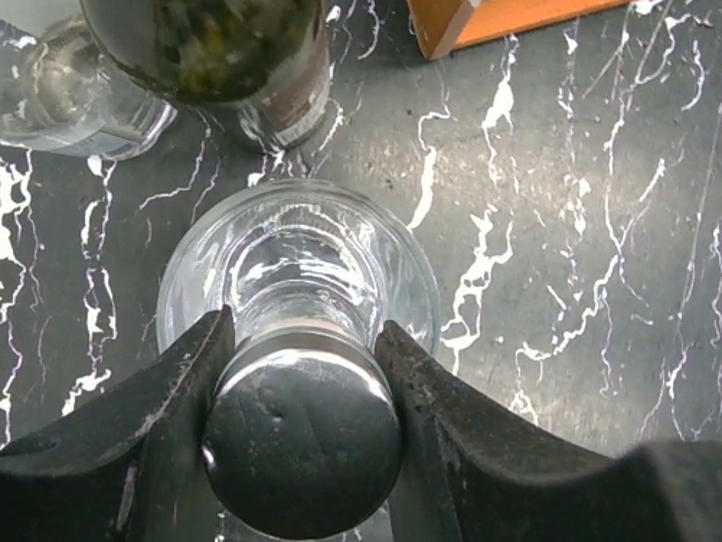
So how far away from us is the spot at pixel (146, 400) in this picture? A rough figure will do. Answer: 89 mm.
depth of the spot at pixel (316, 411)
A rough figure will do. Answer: 103 mm.
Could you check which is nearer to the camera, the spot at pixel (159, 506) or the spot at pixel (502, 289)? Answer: The spot at pixel (159, 506).
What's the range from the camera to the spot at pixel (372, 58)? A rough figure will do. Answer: 361 mm.
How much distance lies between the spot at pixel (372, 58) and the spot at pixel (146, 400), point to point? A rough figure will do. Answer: 310 mm.
